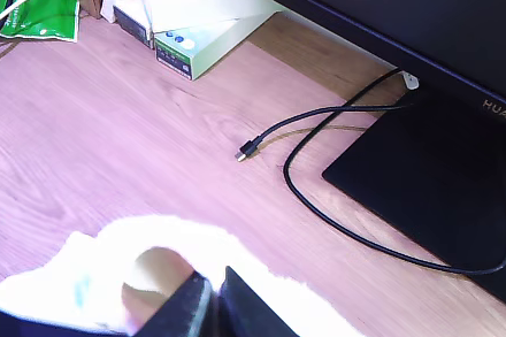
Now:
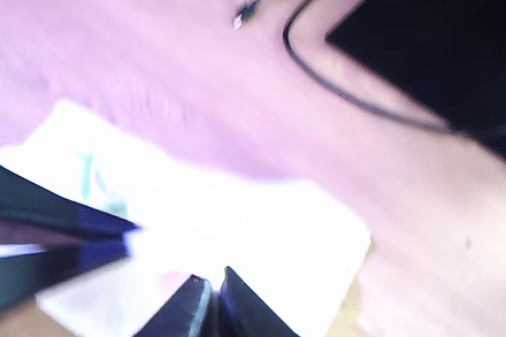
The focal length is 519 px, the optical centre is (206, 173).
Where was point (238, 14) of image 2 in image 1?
[241, 148]
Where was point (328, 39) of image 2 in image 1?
[325, 175]
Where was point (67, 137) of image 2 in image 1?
[78, 265]
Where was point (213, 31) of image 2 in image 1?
[219, 165]
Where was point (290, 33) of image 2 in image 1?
[290, 169]
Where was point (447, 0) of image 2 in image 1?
[434, 142]
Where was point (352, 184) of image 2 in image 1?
[353, 319]
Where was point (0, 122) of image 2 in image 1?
[15, 249]
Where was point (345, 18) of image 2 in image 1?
[340, 157]
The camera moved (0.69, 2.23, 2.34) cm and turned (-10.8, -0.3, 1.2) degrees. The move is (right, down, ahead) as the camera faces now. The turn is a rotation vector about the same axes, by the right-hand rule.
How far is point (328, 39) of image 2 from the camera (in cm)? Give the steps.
Match in image 1: (325, 175)
Lens distortion: small
Corrected for the turn = (325, 175) rotated by (10.8, 0.3, -1.2) degrees = (329, 73)
Shift in y = 73 - 39 = 34 px
Pixels from centre = 73 - 173 = -100 px
Depth = (focal length × move down - pixels from centre × move ahead) / shift = (519 × 2.23 - (-100) × 2.34) / 34 = (1157.37 - (-234)) / 34 = 1391.37 / 34 = 40.9 cm
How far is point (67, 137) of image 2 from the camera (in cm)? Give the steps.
Match in image 1: (78, 265)
Lens distortion: small
Corrected for the turn = (78, 265) rotated by (10.8, 0.3, -1.2) degrees = (84, 169)
Shift in y = 169 - 137 = 32 px
Pixels from centre = 169 - 173 = -4 px
Depth = (focal length × move down - pixels from centre × move ahead) / shift = (519 × 2.23 - (-4) × 2.34) / 32 = (1157.37 - (-9.36)) / 32 = 1166.73 / 32 = 36.5 cm
